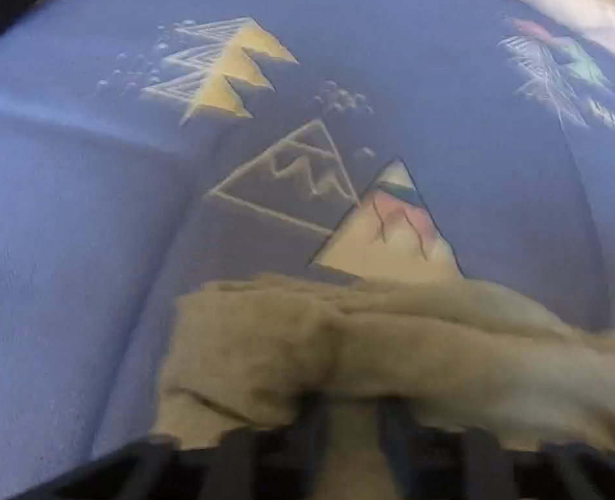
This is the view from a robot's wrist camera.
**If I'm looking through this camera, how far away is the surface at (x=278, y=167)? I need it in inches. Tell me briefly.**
The z-distance from the camera to the surface at (x=278, y=167) is 9.9 in.

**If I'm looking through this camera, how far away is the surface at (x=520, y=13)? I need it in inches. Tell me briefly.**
The z-distance from the camera to the surface at (x=520, y=13) is 23.4 in.

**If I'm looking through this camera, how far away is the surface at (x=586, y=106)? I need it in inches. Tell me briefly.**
The z-distance from the camera to the surface at (x=586, y=106) is 17.9 in.

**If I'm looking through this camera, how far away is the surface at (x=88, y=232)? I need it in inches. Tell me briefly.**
The z-distance from the camera to the surface at (x=88, y=232) is 7.7 in.

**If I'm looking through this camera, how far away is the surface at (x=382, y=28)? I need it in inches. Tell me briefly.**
The z-distance from the camera to the surface at (x=382, y=28) is 15.7 in.

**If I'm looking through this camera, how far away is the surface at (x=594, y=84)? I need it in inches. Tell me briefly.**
The z-distance from the camera to the surface at (x=594, y=84) is 20.5 in.

